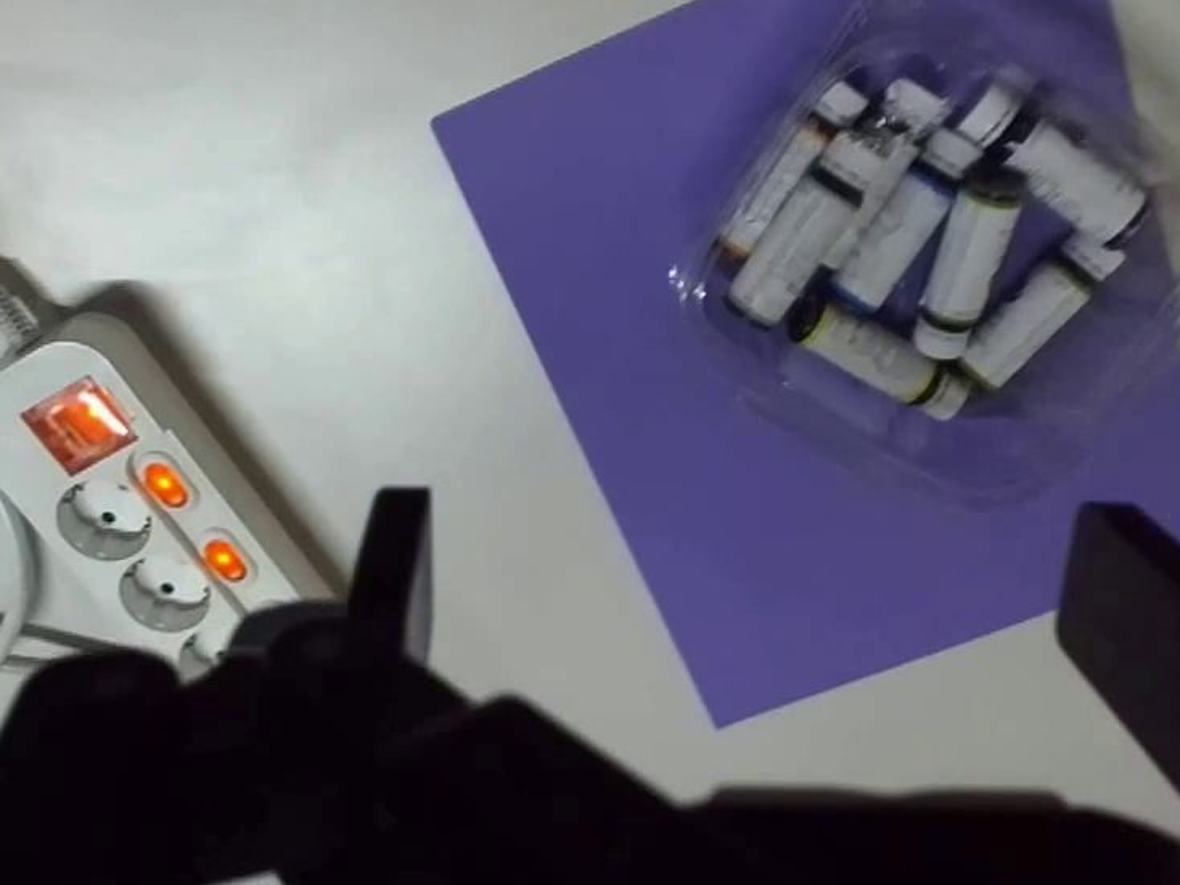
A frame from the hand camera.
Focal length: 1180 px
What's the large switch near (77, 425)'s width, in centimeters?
3.6 centimeters.

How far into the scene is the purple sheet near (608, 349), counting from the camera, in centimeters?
50.6 centimeters.

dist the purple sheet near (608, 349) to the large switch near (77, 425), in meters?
0.220 meters.

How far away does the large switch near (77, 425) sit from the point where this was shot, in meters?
0.474 meters.

